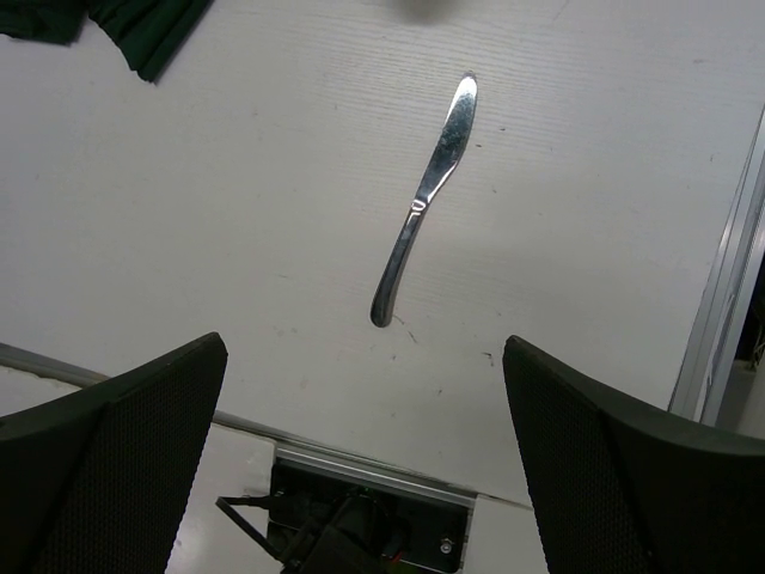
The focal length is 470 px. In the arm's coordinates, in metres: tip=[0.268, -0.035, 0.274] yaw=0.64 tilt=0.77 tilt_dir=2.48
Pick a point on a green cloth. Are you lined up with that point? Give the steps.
Green cloth: at (147, 29)
Going straight down, the gripper lands at: (451, 268)
Offset right in the image ≈ -0.282 m
Offset up in the image ≈ 0.212 m
Image right, in the arm's axes = (cos(yaw), sin(yaw)) = (cos(0.64), sin(0.64)) = (0.802, 0.597)
Image up, in the arm's axes = (-sin(yaw), cos(yaw)) = (-0.597, 0.802)
Move = offset right × image right + offset up × image up = -0.282 × (0.802, 0.597) + 0.212 × (-0.597, 0.802) = (-0.353, 0.002) m
Goal = tip + move = (0.268, -0.035) + (-0.353, 0.002) = (-0.085, -0.033) m
Length of the move = √((-0.353)² + 0.002²) = 0.353 m
Lined up (within 0.02 m)? 0.353 ≥ 0.02, so no
